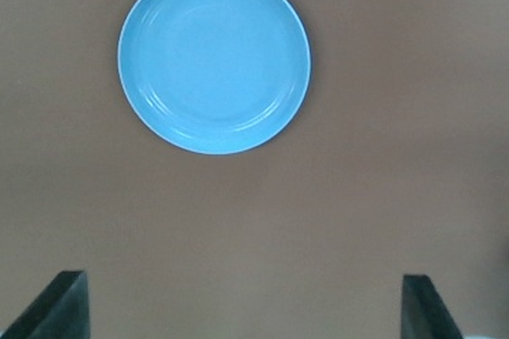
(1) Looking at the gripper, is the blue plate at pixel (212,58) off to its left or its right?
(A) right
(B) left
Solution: B
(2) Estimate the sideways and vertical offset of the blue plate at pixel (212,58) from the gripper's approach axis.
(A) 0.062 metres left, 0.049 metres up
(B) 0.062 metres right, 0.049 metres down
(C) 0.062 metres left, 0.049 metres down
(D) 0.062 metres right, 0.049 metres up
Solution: A
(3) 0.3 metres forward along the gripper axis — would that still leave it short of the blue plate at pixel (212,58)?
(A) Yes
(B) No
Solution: A
